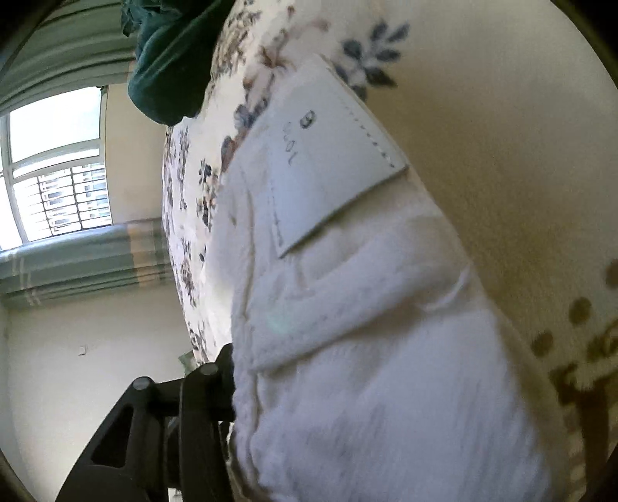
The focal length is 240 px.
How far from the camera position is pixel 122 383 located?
1225 mm

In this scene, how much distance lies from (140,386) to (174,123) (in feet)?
1.939

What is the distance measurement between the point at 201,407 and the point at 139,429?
0.078 feet

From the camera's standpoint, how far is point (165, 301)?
1.929 metres

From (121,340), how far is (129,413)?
2158 millimetres

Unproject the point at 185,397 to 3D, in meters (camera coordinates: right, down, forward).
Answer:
(-0.039, 0.044, 0.060)

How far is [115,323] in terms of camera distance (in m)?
1.528

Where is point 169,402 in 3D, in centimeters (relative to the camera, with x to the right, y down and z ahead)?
(-4.9, 5.1, 6.3)

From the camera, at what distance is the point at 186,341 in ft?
5.751

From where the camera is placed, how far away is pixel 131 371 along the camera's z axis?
4.382 ft

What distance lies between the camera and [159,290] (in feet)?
5.984

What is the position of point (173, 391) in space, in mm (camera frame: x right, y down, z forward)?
(-50, 49, 68)

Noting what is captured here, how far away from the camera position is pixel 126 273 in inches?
58.76

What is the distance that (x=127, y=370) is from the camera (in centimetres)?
132.1

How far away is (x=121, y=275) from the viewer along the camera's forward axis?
57.84 inches
